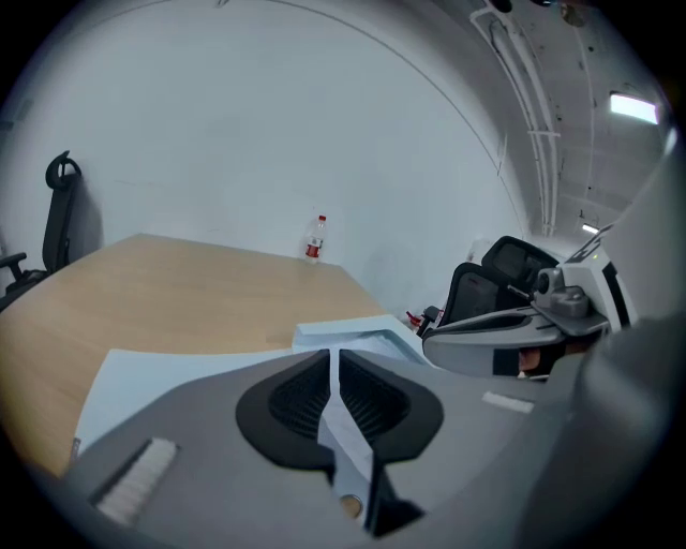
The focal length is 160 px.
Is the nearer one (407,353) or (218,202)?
(407,353)

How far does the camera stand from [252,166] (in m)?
0.538

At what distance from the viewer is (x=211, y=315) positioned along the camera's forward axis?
0.845 feet

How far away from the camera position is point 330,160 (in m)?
0.645

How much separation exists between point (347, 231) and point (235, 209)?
536 mm

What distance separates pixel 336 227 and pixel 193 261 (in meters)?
0.616

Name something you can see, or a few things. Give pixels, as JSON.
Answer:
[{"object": "folder", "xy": [161, 369]}]

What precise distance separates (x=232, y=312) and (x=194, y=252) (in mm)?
387

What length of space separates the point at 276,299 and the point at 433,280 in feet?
4.358

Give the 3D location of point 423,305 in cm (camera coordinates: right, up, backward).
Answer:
(77.1, -30.8, -138.7)

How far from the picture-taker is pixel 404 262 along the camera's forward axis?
1.064m

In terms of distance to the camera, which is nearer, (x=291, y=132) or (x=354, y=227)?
(x=291, y=132)

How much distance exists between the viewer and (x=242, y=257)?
1.873ft

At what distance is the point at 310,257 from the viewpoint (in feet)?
2.447

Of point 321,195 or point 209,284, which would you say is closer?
point 209,284

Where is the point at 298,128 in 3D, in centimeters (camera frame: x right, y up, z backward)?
(-17.8, 60.7, -53.5)

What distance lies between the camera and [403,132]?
700 mm

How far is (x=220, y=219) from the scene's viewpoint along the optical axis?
570mm
